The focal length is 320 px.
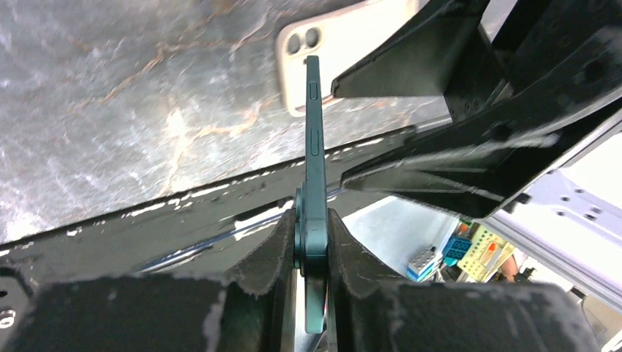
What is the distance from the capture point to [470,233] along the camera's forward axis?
0.900m

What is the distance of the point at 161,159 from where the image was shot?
0.228 m

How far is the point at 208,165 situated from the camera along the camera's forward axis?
257 millimetres

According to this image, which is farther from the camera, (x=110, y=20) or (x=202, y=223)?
(x=202, y=223)

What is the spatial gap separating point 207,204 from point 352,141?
0.582ft

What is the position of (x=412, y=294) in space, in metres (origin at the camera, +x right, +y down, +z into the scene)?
(0.010, 0.012, 0.032)

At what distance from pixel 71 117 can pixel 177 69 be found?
66mm

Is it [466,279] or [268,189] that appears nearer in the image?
[268,189]

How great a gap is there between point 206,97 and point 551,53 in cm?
20.1

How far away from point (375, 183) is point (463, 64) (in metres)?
0.098

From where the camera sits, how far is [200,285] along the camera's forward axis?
33 mm

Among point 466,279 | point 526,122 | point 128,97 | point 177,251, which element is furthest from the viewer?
point 466,279

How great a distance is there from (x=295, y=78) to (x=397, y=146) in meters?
0.217

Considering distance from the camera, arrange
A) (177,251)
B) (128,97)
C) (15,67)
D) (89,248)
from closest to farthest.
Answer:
(15,67)
(128,97)
(89,248)
(177,251)

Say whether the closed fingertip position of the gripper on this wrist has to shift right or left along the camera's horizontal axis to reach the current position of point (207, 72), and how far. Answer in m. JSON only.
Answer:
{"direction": "left", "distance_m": 0.072}

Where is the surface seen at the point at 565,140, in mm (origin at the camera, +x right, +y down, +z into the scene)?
(95, -14, 119)

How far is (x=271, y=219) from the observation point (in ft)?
1.115

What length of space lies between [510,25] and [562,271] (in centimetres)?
72.7

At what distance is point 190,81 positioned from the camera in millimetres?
212

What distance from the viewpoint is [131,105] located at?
0.197 meters

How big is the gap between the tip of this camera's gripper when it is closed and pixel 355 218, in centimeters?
32.0

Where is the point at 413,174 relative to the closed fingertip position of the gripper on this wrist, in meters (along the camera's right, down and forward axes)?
(0.050, -0.020, 0.008)

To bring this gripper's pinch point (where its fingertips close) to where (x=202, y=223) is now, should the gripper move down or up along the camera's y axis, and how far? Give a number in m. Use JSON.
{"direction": "down", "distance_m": 0.023}

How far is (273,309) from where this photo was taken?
0.181 feet

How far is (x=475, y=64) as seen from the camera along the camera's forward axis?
0.181m

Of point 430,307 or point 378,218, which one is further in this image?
point 378,218

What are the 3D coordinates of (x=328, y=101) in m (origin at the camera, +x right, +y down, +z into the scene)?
(0.012, -0.072, 0.303)
